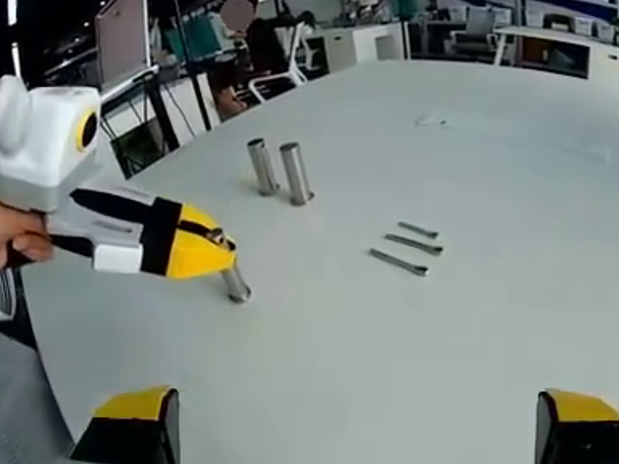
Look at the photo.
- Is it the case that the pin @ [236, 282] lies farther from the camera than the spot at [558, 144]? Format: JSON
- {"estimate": false}
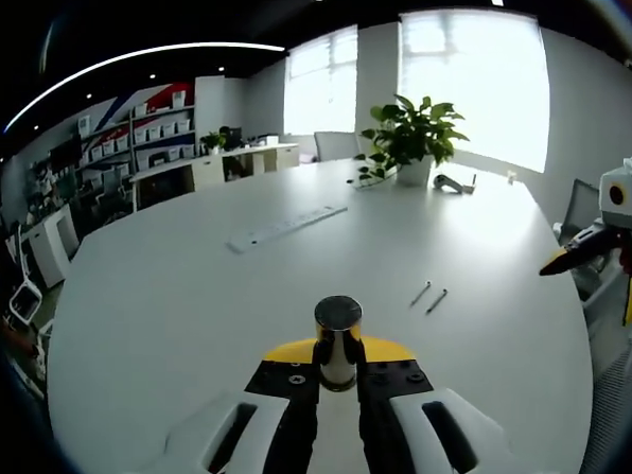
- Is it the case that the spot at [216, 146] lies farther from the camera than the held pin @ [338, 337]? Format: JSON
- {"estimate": true}
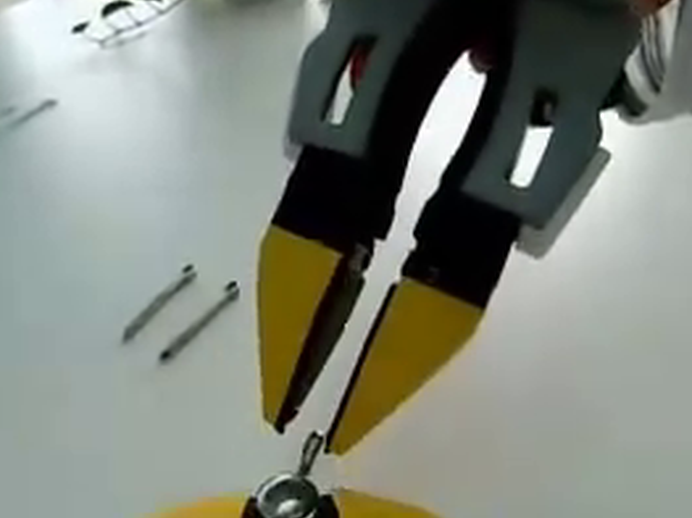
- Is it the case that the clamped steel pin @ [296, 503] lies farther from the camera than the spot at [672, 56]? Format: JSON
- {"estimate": false}
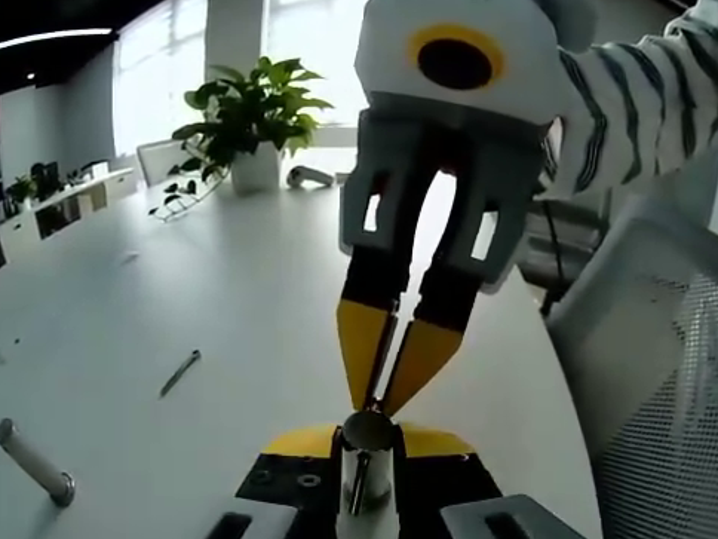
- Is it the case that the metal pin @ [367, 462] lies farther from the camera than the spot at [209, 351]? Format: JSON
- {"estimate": false}
